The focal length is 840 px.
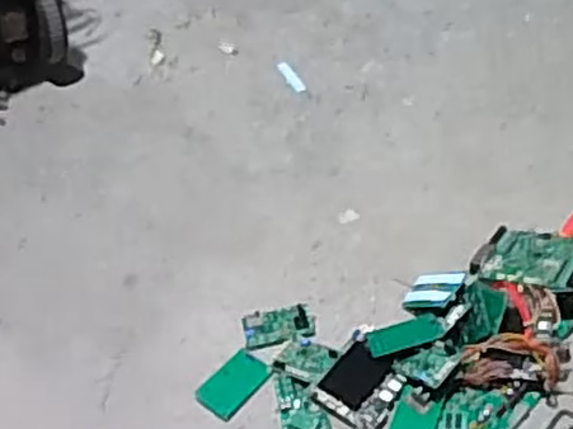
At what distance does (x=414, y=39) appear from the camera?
1688 millimetres

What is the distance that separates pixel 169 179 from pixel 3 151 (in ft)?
1.119

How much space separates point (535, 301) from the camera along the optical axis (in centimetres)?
114.5

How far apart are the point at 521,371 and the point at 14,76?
1137 mm

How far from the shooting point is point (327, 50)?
66.63 inches

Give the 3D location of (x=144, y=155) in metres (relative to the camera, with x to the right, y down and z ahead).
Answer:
(-0.248, -0.102, 1.519)

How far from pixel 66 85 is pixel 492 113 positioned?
83.0 cm

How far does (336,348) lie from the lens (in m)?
1.182

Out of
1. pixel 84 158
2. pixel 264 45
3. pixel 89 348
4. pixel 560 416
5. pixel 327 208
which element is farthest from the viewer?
pixel 264 45

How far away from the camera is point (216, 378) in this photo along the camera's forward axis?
3.913 feet

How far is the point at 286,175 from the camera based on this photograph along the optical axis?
1.460 m

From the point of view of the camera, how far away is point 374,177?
143.4 cm

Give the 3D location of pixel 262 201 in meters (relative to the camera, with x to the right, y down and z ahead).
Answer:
(-0.039, -0.022, 1.425)

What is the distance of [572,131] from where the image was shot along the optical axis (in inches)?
58.15

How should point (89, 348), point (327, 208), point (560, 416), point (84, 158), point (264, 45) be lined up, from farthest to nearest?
point (264, 45) > point (84, 158) > point (327, 208) > point (89, 348) > point (560, 416)

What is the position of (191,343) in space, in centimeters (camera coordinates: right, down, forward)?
(-14.0, 19.1, 124.9)

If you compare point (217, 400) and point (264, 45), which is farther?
point (264, 45)

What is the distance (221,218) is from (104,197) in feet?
0.671

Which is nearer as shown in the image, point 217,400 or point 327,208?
point 217,400

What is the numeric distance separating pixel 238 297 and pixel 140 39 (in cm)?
71.4

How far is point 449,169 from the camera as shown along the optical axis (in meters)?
1.426

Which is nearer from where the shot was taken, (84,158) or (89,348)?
(89,348)

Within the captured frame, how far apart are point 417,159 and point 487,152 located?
0.125 m
